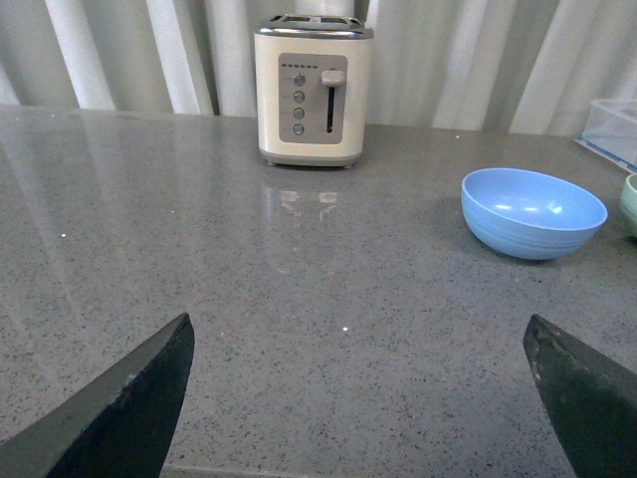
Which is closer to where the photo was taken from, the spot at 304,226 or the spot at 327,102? The spot at 304,226
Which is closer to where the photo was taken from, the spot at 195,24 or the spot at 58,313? The spot at 58,313
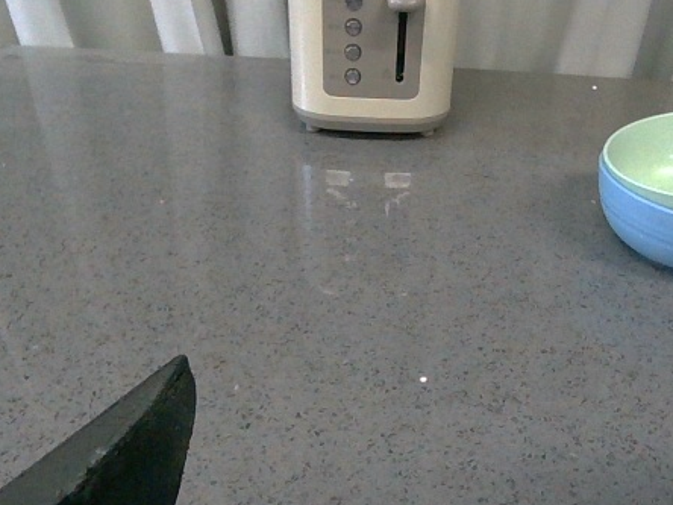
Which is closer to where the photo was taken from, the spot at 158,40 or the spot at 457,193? The spot at 457,193
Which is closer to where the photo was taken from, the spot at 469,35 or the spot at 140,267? The spot at 140,267
